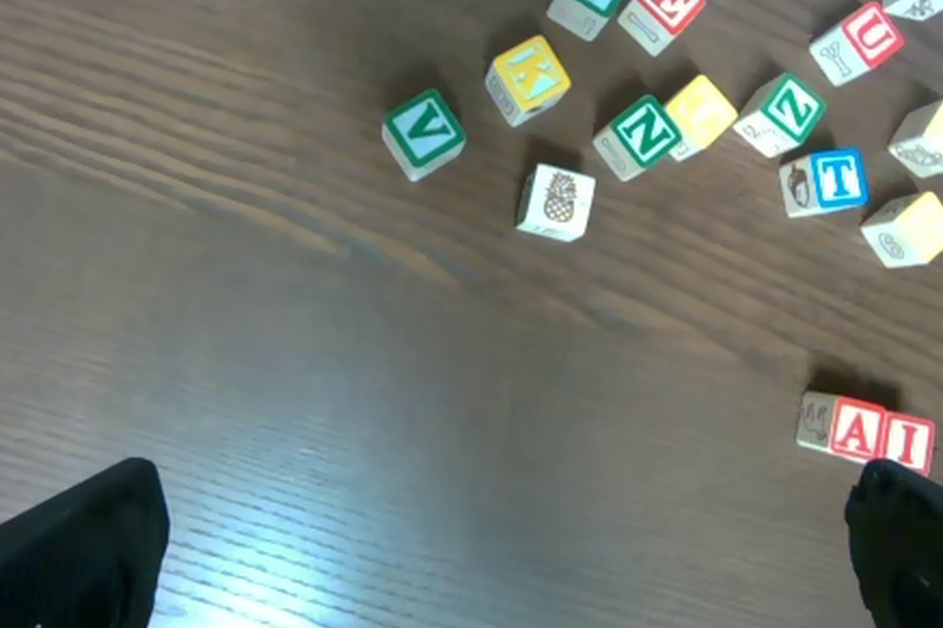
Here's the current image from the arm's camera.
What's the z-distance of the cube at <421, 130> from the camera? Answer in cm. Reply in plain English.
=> The depth is 33.6 centimeters.
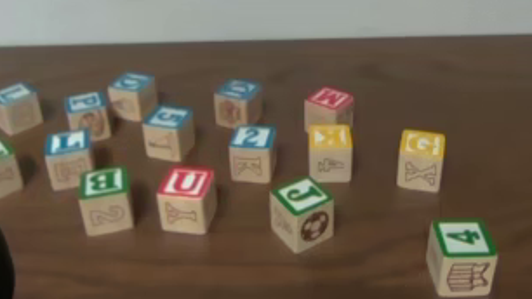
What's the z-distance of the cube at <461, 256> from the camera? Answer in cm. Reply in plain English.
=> The depth is 30.6 centimeters.
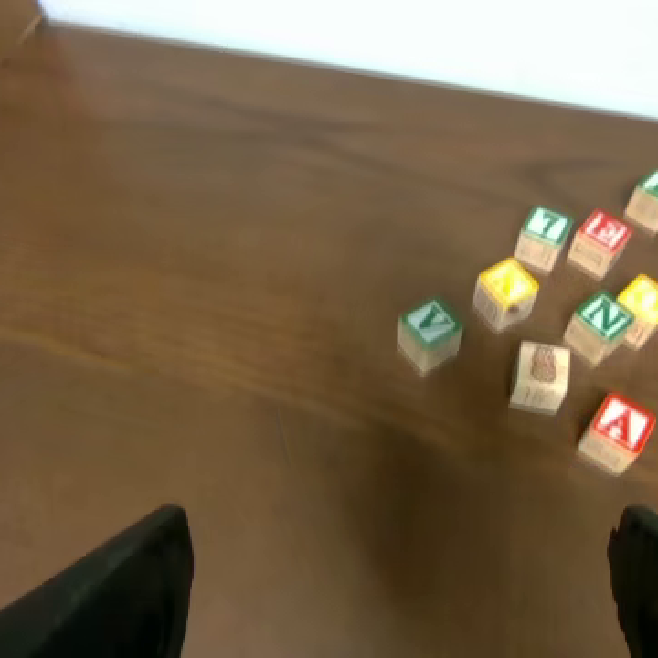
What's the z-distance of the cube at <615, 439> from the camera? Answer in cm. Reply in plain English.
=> The depth is 33.2 centimeters.
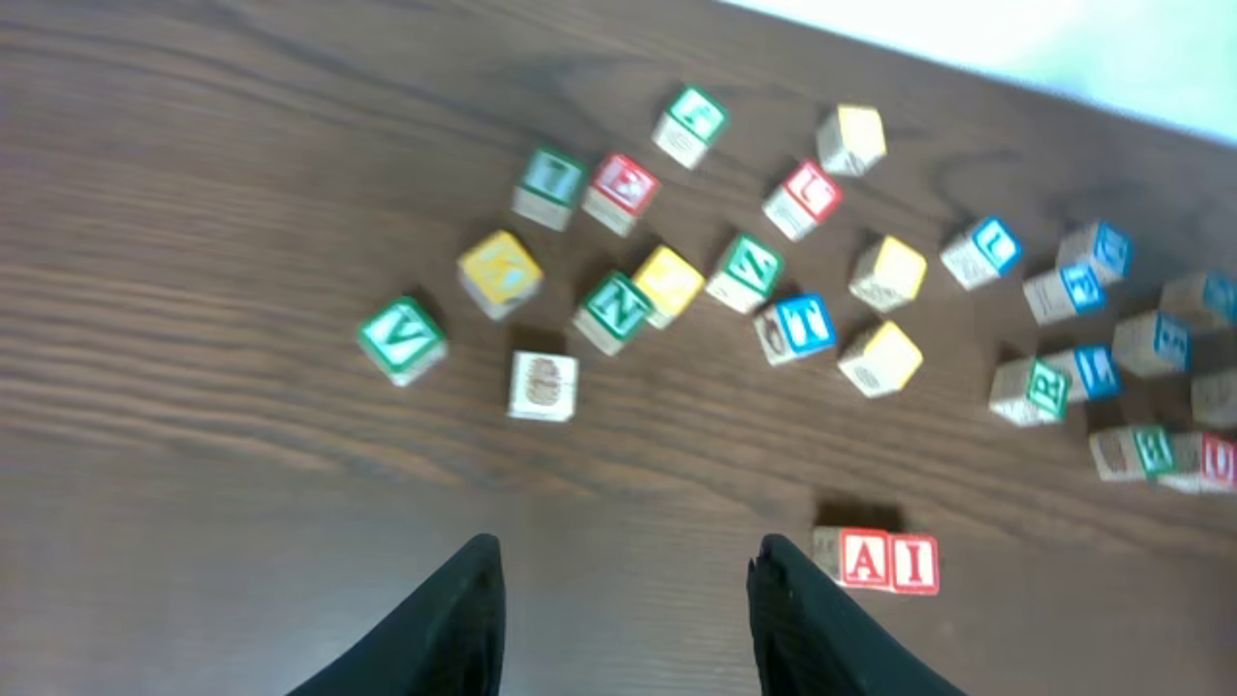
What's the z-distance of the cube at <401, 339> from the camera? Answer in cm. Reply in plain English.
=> The depth is 30.5 centimeters.
